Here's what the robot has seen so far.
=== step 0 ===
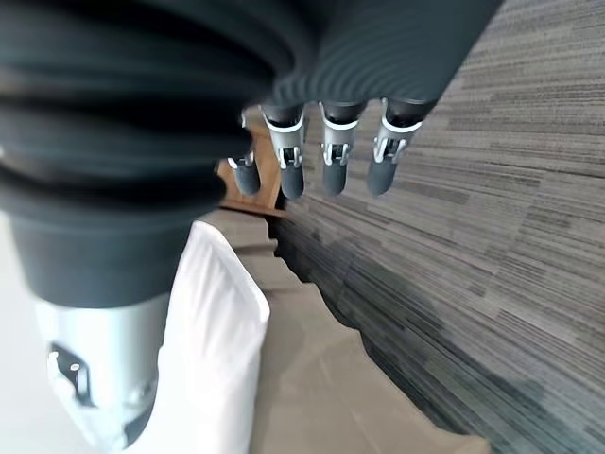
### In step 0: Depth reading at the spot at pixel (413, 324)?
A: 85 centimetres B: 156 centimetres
A: 85 centimetres

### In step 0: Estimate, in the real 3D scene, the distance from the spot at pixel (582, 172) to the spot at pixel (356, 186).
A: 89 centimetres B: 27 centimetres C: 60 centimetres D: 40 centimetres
C: 60 centimetres

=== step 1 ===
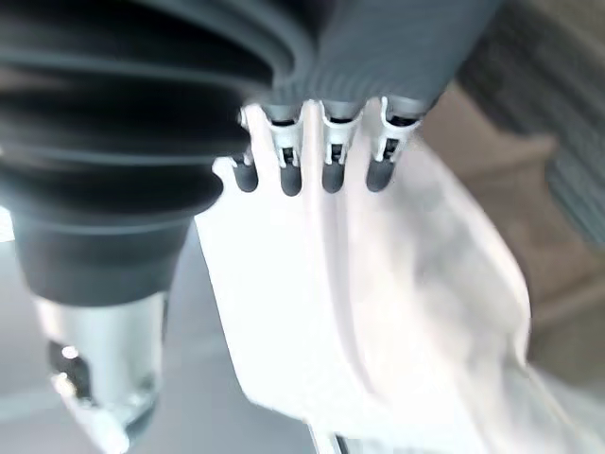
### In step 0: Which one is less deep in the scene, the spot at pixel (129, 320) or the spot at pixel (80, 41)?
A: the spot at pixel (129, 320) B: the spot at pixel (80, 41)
B: the spot at pixel (80, 41)

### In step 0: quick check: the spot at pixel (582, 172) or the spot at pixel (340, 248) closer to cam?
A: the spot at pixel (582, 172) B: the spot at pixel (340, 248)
A: the spot at pixel (582, 172)

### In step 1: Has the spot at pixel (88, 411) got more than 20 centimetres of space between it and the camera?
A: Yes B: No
B: No

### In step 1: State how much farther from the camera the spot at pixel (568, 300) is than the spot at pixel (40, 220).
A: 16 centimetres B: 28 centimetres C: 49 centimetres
B: 28 centimetres

